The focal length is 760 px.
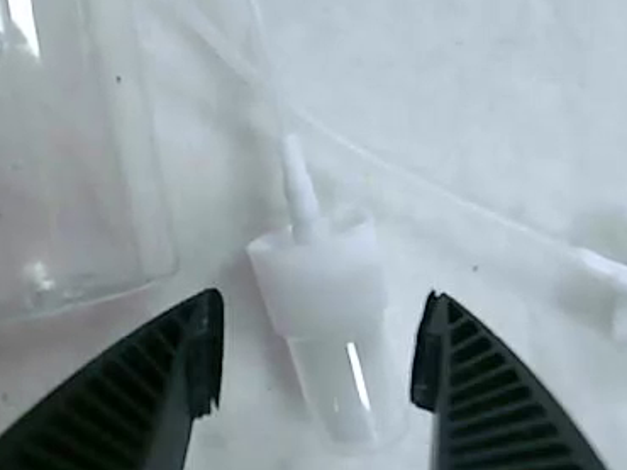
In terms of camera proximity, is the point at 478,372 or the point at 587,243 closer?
the point at 478,372

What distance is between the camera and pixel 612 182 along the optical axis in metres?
0.157

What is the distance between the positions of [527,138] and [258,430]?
0.081 metres

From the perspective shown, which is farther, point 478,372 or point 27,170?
point 27,170

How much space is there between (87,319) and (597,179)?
4.21 inches

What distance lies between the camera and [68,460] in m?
0.094

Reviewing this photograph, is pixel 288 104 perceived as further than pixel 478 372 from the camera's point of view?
Yes

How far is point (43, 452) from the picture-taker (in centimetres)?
9.5

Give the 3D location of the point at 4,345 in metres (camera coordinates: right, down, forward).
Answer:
(-0.063, 0.022, 0.153)

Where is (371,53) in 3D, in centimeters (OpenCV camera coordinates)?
(1.2, -3.6, 15.3)

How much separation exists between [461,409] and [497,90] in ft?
0.241

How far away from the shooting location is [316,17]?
15.2cm

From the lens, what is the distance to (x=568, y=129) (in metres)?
0.156

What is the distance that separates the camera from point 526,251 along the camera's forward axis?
15.7 centimetres

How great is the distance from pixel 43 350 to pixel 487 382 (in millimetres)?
90

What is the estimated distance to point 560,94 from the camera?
15.6cm

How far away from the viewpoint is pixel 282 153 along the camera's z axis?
15.1 centimetres
